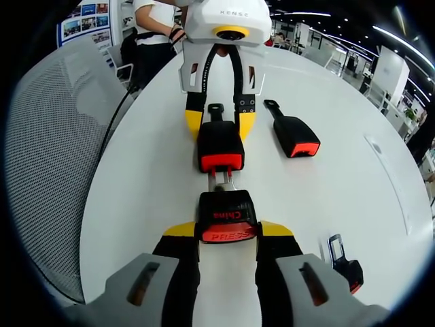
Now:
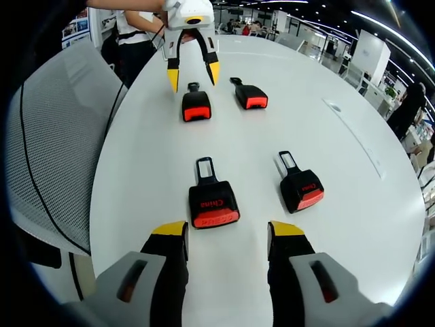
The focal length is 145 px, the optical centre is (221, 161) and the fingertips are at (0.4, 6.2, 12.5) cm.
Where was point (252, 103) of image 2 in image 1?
[300, 150]
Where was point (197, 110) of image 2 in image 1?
[223, 158]
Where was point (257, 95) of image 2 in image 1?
[307, 139]
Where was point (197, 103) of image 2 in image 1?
[224, 147]
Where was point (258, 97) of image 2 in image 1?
[309, 143]
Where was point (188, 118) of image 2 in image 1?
[208, 168]
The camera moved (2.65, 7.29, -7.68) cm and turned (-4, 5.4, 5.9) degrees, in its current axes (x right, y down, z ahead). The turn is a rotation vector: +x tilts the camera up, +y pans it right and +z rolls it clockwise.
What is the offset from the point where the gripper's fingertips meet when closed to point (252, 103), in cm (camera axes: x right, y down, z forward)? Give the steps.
Same point in image 1: (300, 150)
Lens distortion: too large to triangulate
Estimated depth ~ 25.6 cm
Right of the camera ~ 5.8 cm
Down from the camera ~ -11.1 cm
Offset = (right, down, depth) - fingertips = (5.8, -11.1, 25.6) - (0.4, 6.2, 12.5) = (5.4, -17.3, 13.1) cm
Between the fingers? no
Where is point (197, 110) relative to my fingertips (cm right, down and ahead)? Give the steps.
Same point in image 1: (223, 158)
Lens distortion: too large to triangulate
Estimated depth ~ 22.9 cm
Right of the camera ~ -4.1 cm
Down from the camera ~ -8.5 cm
Offset = (right, down, depth) - fingertips = (-4.1, -8.5, 22.9) - (0.4, 6.2, 12.5) = (-4.5, -14.7, 10.4) cm
Between the fingers? no
